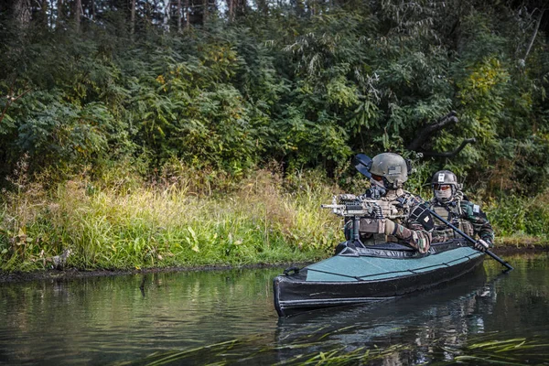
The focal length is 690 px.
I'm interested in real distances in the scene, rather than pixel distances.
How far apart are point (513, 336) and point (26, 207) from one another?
314 inches

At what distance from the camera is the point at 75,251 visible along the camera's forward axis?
11.3 m

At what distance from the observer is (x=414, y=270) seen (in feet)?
29.0

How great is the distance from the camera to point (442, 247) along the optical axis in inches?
411

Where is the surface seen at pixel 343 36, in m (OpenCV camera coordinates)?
(1.83, -3.89, 18.16)

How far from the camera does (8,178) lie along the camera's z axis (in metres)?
11.5

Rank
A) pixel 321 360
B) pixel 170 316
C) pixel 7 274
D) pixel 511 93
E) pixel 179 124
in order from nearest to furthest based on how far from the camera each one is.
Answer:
pixel 321 360 < pixel 170 316 < pixel 7 274 < pixel 179 124 < pixel 511 93

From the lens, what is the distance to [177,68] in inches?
639

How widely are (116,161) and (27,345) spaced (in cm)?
880

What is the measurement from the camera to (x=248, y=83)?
58.5 feet

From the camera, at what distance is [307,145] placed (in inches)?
691

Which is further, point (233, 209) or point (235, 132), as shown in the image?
point (235, 132)

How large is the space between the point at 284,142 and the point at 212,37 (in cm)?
338

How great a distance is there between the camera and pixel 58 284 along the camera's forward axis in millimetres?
10234

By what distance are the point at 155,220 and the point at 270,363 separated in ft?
23.0

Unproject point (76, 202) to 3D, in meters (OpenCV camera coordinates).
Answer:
(-3.37, 0.33, 11.66)

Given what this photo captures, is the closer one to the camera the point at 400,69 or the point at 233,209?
the point at 233,209

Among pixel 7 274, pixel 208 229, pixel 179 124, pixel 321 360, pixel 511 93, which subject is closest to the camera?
pixel 321 360

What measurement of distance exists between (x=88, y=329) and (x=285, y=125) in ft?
36.7

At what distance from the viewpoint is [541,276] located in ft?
34.9

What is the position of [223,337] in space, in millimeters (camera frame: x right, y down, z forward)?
(-482, 1465, 6512)

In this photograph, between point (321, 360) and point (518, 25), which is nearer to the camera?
point (321, 360)

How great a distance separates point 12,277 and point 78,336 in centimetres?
442
